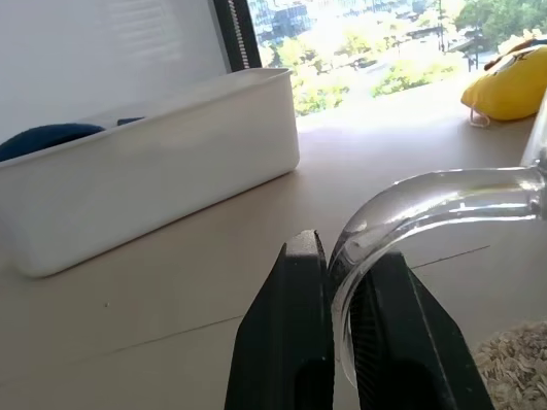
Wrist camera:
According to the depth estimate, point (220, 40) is 63.1 cm from the camera.
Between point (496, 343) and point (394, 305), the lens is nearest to point (394, 305).
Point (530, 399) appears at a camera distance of 10.7 cm.
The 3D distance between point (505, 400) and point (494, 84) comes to 36.0 cm.
